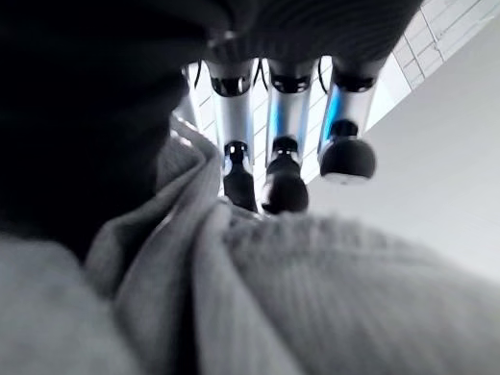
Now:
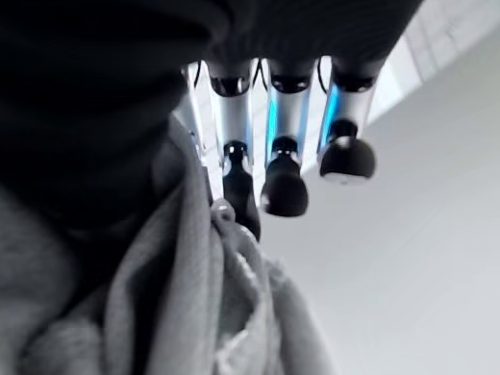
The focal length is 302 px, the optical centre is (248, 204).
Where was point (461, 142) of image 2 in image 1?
[475, 108]
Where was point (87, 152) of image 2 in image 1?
on the gripper
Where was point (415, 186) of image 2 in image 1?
[435, 160]
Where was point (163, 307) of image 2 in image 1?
on the gripper
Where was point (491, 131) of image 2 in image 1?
out of view
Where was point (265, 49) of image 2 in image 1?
on the gripper
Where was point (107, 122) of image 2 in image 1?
on the gripper
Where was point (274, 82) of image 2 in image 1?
on the gripper
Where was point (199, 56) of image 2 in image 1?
on the gripper
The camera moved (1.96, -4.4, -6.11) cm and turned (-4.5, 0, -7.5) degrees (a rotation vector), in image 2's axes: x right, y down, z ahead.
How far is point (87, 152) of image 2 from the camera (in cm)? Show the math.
Match in image 1: it moves with the camera, so can't triangulate
Estimated depth: about 6.1 cm
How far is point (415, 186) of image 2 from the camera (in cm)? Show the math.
Match in image 1: (435, 160)
Lens distortion: small
Corrected for the turn = (435, 160) rotated by (4.5, 0, 7.5) degrees = (443, 161)
Parallax in x = 443 - 415 = 28 px
Pixels from centre = 443 - 248 = 195 px
Depth = (focal length * move right - pixels from centre * move ahead) / parallax = (302 * 1.96 - 195 * (-6.11)) / 28 = (591.92 - (-1191.45)) / 28 = 1783.37 / 28 = 63.7 cm
